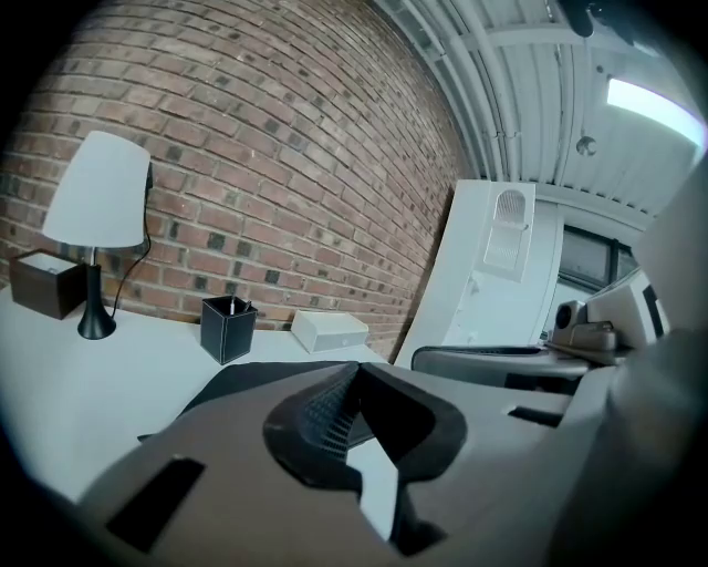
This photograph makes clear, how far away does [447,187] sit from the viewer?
1072mm

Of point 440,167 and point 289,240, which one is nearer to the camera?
point 289,240

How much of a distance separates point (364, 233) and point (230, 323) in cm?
57.4

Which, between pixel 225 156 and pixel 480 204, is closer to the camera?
pixel 225 156

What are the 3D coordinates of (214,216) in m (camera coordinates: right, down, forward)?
(-0.361, -0.169, 0.336)

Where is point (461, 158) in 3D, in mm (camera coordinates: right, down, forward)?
(951, -1107, 1140)

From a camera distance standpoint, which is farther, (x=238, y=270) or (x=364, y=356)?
(x=364, y=356)

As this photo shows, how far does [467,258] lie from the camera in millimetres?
939

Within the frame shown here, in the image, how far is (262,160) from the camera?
364 mm

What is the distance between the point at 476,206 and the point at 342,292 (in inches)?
41.52

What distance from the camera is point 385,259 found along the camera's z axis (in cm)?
82.9

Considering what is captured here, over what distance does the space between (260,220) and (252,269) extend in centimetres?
14.3

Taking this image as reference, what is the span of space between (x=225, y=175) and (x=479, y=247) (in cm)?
125.3

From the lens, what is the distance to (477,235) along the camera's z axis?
908 millimetres

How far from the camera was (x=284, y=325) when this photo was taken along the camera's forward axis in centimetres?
56.4

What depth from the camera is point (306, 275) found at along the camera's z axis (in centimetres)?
57.0

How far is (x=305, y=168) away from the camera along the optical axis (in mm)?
449
